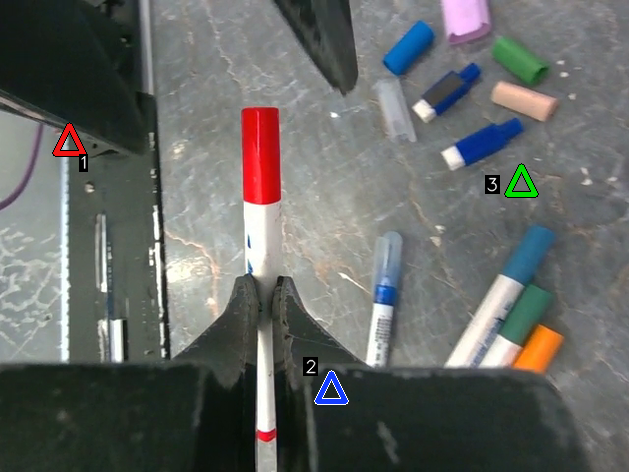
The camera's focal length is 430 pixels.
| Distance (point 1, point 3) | 0.41 m |
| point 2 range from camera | 0.03 m |
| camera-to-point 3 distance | 0.24 m |
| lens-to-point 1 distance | 0.41 m |
